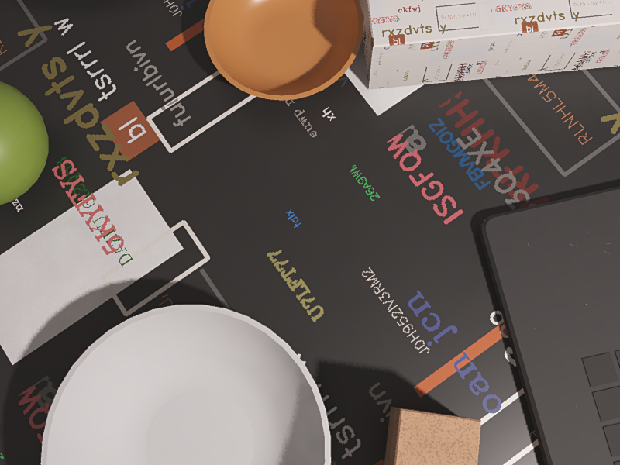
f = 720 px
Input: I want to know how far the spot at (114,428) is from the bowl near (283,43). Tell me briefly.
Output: They're about 25.7 cm apart.
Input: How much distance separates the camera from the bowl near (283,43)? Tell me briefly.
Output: About 46.4 cm.
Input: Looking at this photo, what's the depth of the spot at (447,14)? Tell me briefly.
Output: Maybe 40.5 cm.
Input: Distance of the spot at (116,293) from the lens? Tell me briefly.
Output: It's 43.7 cm away.
